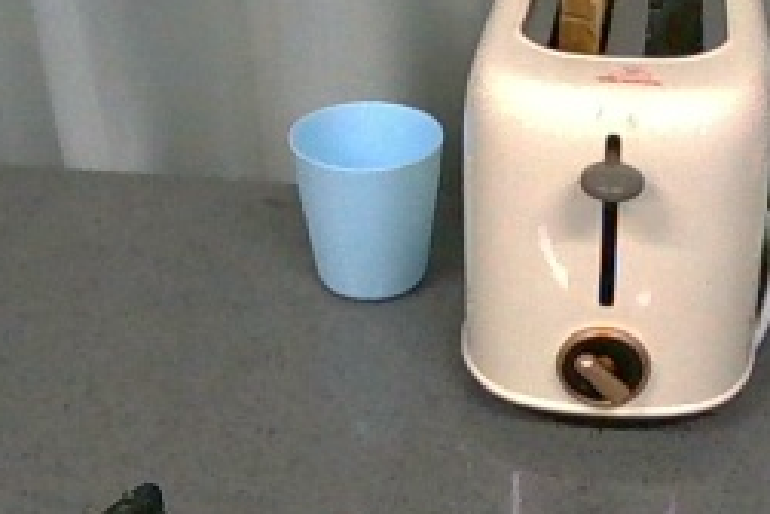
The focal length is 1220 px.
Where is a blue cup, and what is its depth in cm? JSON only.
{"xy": [386, 243], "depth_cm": 63.2}
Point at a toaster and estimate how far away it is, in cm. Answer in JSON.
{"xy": [615, 163], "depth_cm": 47.0}
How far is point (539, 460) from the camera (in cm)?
54.6
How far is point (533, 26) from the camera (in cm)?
52.9
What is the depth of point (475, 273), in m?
0.54
